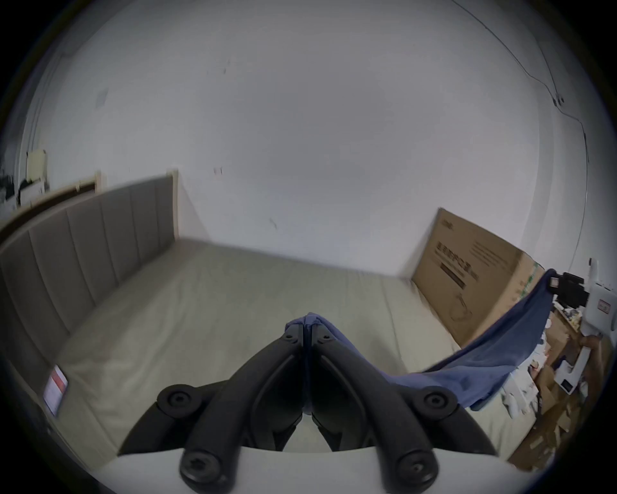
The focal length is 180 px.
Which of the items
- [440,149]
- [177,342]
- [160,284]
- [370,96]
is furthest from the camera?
[440,149]

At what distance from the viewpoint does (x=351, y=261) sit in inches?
41.79

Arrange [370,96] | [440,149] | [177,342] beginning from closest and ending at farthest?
[177,342] → [370,96] → [440,149]

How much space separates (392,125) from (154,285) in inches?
51.48

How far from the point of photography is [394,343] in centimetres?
57.1

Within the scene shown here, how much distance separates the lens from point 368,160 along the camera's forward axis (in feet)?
2.71

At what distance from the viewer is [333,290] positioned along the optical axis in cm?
81.6

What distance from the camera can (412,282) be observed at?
3.382ft

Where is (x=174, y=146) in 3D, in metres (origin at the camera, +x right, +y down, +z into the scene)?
(-0.713, -0.540, 0.700)

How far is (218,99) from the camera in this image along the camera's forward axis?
0.63m

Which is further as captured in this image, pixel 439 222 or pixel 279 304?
pixel 439 222

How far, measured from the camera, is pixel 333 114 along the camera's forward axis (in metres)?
0.72

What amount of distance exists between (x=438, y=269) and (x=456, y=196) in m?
0.53

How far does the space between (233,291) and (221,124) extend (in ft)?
2.55

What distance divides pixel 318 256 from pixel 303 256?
0.281 feet

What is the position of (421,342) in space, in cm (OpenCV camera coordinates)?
(45.5, 38.4, 58.4)

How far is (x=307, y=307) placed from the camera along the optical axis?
2.205 feet

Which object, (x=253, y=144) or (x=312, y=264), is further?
(x=312, y=264)

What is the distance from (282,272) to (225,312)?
0.36m

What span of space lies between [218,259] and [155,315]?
0.43m

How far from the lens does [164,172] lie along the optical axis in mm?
745

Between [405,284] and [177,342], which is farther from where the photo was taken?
[405,284]

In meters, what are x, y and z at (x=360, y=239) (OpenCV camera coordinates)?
(0.294, -0.045, 1.008)
